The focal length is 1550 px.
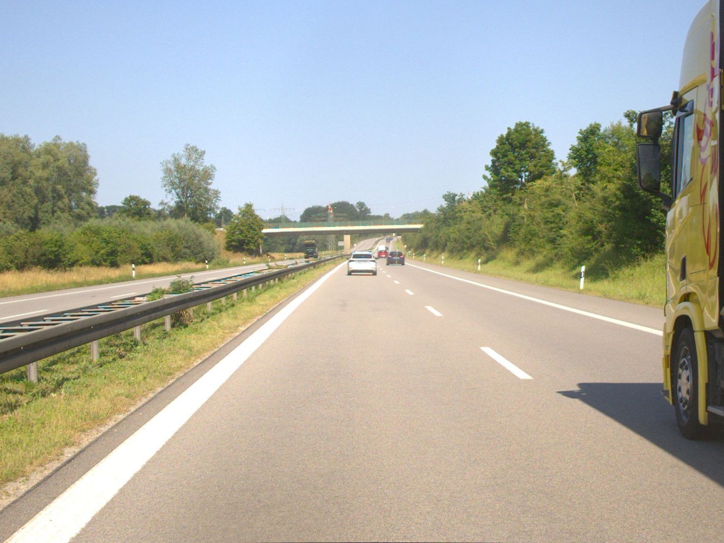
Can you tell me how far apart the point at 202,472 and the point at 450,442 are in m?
2.48

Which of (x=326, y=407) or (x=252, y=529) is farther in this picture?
(x=326, y=407)

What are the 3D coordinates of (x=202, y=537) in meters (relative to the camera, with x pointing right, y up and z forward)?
(-0.84, -1.39, 8.14)

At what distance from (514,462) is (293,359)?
1012 cm

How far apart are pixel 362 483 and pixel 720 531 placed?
2.55 metres

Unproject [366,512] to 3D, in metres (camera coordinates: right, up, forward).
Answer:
(0.02, -1.37, 8.87)

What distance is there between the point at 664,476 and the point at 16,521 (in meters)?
4.34

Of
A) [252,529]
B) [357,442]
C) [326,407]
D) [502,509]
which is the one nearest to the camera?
[252,529]

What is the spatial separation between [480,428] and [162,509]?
4691 mm

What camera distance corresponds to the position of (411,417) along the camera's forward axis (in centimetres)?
1391

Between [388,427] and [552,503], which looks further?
[388,427]

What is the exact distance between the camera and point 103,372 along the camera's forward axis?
57.6ft

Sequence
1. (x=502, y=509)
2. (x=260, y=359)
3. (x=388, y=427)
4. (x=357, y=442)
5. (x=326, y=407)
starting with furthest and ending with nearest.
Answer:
(x=260, y=359)
(x=326, y=407)
(x=388, y=427)
(x=357, y=442)
(x=502, y=509)

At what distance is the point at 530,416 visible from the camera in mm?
14064

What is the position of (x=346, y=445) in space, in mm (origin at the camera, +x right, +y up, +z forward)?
(-117, -1332, 11955)

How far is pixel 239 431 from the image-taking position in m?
12.8

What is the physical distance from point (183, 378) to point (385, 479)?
8162 mm

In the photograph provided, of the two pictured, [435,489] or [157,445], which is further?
[157,445]

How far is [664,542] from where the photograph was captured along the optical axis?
26.4 ft

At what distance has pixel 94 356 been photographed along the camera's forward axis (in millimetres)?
20256

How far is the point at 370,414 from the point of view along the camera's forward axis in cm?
1422

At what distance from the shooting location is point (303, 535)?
8225 mm

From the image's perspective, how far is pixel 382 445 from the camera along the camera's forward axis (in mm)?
11986
